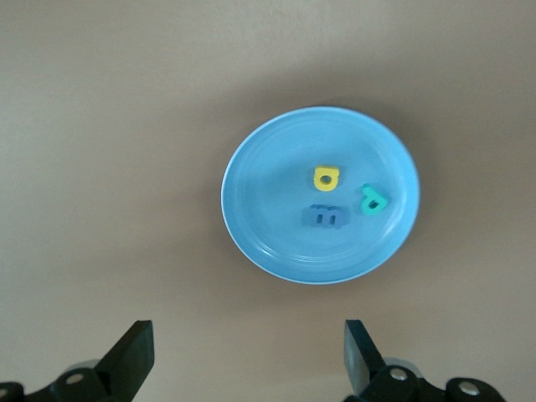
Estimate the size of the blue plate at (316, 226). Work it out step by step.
Actual size ~ 19.4 cm
Edge pixels: (221, 195), (418, 195)
Size in the image = 418 - 221 = 197 px
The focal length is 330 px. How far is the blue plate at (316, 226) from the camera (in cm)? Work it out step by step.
Distance = focal length * actual size / size in the image = 330 * 19.4 / 197 = 32.5 cm
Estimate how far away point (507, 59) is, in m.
0.28
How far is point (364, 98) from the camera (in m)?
0.30
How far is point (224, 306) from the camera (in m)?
0.42
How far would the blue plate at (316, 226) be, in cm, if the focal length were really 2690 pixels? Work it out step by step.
Distance = focal length * actual size / size in the image = 2690 * 19.4 / 197 = 264.9 cm
